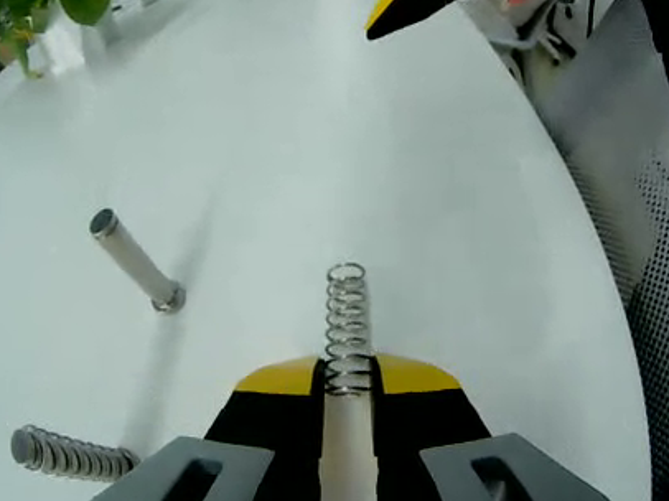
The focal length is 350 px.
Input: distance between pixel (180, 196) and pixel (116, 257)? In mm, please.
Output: Approx. 88 millimetres.
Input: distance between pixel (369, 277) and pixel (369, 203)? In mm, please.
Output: Approx. 44 millimetres.
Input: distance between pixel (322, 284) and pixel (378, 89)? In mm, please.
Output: Approx. 163 millimetres.
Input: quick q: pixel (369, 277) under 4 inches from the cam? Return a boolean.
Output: False
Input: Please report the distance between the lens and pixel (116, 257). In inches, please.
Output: Approx. 4.3 inches.
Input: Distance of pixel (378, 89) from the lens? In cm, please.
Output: Approx. 23.9 centimetres.
